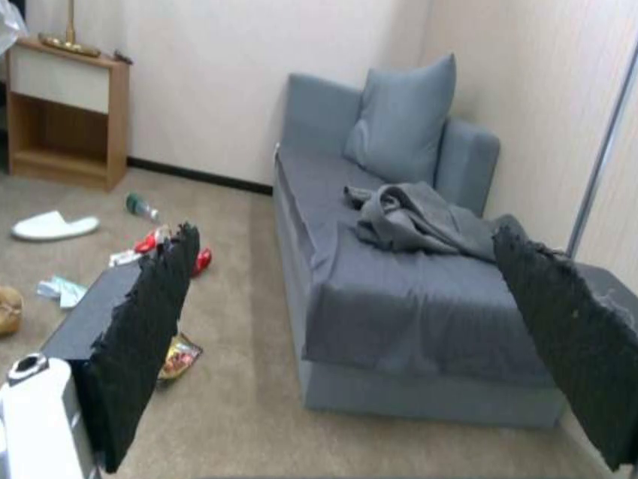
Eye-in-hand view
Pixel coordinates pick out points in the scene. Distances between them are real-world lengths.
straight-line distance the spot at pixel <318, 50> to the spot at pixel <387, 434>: 1.63 meters
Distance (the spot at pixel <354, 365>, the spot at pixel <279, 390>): 0.24 meters
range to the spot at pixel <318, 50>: 2.04 meters
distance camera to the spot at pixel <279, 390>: 0.95 meters
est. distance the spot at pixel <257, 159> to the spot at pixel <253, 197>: 0.17 meters
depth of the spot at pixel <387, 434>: 0.91 meters
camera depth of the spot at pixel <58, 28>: 1.79 meters
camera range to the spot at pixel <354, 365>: 0.82 meters
